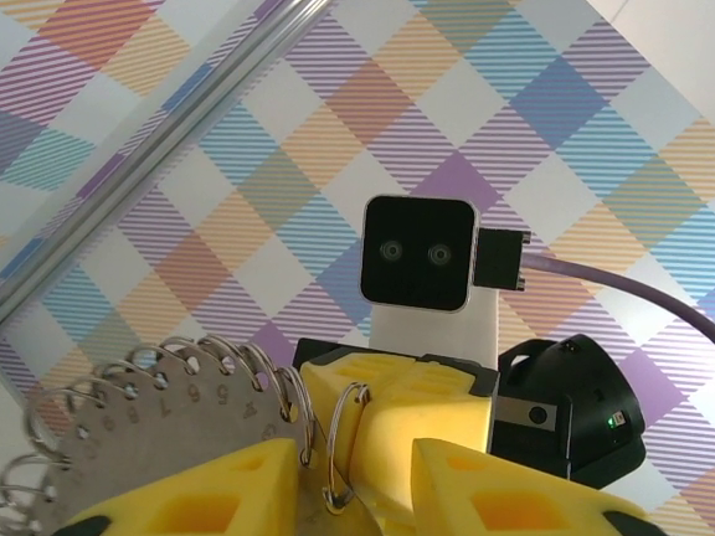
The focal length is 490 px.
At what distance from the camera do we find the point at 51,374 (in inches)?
29.51

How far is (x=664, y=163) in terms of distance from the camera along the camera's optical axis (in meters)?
0.62

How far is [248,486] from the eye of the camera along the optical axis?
0.229 ft

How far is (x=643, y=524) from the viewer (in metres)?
0.06

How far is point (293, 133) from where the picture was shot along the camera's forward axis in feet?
2.27

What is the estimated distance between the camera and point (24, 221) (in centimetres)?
64.3

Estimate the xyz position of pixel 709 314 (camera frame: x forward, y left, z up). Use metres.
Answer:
(0.614, -0.444, -0.059)

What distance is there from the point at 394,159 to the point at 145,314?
43.3 centimetres

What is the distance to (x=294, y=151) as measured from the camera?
2.272 feet

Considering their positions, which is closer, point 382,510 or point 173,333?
point 382,510

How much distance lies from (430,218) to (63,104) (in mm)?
526

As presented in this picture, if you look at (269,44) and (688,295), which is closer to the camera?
(688,295)

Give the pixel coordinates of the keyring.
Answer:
(171, 408)

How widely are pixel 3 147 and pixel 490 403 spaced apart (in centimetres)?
60.5

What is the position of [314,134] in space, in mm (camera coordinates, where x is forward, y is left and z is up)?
(688, 60, 187)

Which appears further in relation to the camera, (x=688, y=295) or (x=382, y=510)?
(x=688, y=295)

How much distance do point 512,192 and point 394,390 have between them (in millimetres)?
584

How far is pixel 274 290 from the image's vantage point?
699 mm
